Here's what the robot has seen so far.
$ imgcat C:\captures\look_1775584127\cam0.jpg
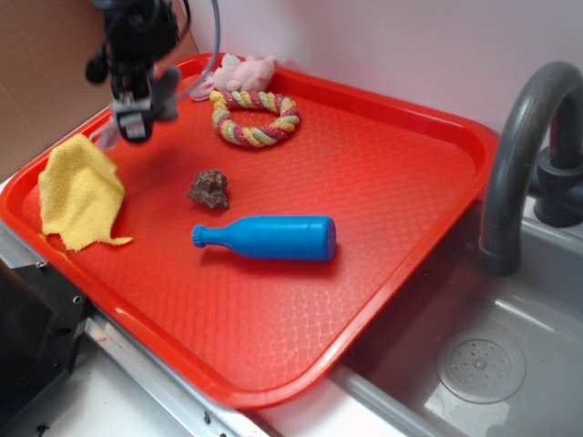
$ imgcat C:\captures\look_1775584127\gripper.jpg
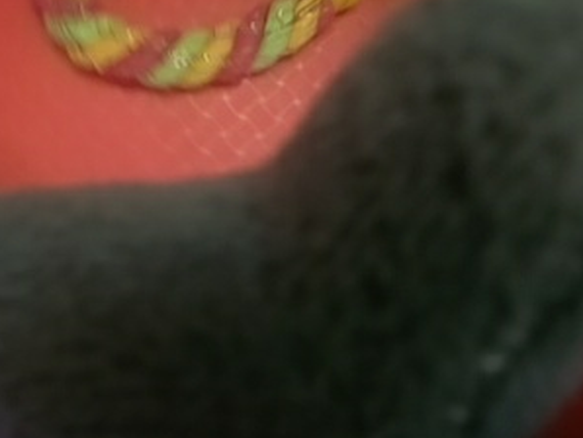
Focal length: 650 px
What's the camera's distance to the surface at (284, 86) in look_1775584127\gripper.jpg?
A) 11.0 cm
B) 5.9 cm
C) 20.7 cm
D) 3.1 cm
C)
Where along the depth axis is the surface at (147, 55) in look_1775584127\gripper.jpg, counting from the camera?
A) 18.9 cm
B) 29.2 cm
A)
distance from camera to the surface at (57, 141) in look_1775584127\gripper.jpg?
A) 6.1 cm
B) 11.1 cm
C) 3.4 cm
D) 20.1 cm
D)
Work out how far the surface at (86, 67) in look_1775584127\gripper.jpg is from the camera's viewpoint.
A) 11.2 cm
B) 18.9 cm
B)
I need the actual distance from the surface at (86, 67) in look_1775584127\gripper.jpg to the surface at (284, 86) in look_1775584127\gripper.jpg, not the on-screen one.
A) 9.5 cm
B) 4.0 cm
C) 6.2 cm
C)
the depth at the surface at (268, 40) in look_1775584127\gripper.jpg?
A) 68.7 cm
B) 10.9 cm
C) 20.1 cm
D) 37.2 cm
C)
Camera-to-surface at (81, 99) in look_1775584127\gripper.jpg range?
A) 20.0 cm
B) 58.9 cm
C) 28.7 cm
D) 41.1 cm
A)
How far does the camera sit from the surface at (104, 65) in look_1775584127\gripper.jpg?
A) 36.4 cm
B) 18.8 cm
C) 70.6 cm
B)
